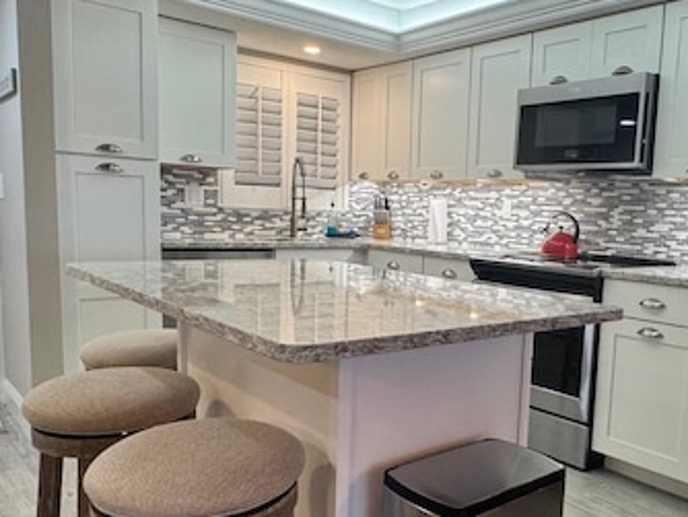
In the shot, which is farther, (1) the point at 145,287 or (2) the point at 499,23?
(2) the point at 499,23

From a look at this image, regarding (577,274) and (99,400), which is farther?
(577,274)

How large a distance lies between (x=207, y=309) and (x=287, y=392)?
0.35 m

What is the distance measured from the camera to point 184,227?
448cm

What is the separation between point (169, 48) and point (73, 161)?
976 mm

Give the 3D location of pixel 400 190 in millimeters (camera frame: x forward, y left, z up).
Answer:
(5001, -444, 500)

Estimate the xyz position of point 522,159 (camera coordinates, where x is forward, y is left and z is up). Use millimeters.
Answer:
(3460, -953, 524)

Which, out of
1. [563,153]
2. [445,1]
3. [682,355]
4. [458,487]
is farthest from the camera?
[445,1]

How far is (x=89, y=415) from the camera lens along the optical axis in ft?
5.58

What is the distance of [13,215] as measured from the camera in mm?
3494

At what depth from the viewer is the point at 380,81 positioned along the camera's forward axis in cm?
468

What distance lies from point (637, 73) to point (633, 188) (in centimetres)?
64

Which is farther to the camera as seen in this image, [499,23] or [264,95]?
[264,95]

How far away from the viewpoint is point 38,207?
3288 mm

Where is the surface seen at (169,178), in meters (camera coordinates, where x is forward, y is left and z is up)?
(4.43, 1.04, 0.49)

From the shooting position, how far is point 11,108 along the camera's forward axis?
3.44 meters

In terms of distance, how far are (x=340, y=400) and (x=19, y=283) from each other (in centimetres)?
250

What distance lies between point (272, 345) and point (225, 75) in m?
3.27

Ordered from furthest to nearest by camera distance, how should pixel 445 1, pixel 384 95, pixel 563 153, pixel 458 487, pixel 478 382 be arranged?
pixel 384 95, pixel 445 1, pixel 563 153, pixel 478 382, pixel 458 487

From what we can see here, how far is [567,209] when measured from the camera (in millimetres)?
3669

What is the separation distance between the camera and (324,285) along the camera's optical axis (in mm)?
1960

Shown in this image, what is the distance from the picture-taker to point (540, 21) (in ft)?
11.1

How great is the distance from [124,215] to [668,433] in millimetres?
2726
